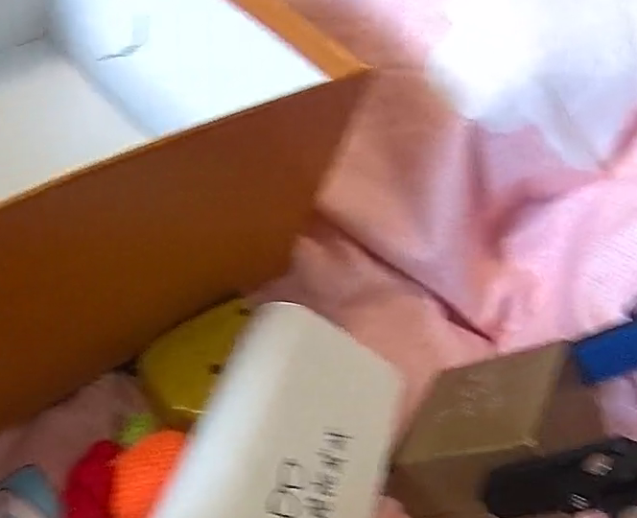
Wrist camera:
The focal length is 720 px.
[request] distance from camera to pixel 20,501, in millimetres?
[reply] 214 mm
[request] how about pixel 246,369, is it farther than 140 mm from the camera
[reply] yes
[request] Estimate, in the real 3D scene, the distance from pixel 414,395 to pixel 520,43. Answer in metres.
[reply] 0.164 m
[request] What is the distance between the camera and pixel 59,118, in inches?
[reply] 12.9 in
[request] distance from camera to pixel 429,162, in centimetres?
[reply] 31.1 cm
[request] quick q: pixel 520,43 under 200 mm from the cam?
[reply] no
